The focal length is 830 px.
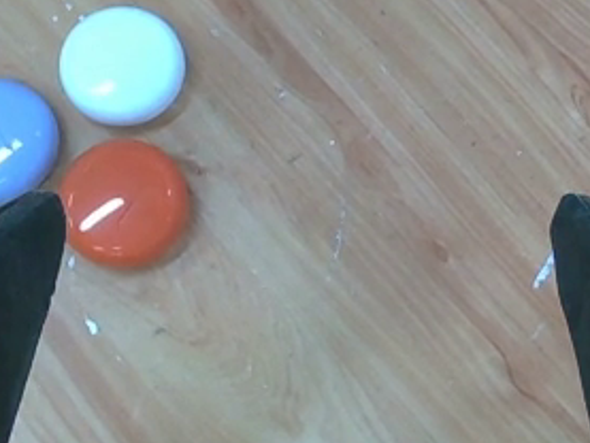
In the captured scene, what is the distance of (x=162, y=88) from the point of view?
0.329m

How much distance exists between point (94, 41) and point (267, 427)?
0.164 m

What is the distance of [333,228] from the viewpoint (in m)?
0.343

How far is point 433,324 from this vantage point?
0.340 meters

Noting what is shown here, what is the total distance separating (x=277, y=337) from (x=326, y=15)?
0.139m

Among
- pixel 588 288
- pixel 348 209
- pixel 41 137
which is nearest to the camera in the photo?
pixel 588 288

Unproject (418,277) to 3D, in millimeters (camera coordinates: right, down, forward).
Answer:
(51, 22, 342)

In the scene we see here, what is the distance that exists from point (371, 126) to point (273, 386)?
113 mm

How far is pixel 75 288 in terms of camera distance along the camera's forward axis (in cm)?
33.0

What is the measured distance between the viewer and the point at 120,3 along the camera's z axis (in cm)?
35.1

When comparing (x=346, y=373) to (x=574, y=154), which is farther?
(x=574, y=154)

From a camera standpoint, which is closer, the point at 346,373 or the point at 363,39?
the point at 346,373

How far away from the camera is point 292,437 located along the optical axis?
1.077 ft

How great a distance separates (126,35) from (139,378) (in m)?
0.133

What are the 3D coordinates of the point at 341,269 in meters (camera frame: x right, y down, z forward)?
(0.019, 0.019, 0.340)

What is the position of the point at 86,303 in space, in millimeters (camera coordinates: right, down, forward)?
(-80, 31, 330)

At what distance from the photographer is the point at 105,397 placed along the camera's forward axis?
0.325 metres

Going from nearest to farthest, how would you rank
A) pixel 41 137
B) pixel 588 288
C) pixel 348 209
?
1. pixel 588 288
2. pixel 41 137
3. pixel 348 209

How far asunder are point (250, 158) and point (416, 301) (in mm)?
89

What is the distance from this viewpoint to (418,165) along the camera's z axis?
35.0 centimetres

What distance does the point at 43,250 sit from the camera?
0.146m

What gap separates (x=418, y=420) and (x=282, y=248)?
85 millimetres

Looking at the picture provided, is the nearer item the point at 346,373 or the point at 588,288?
the point at 588,288
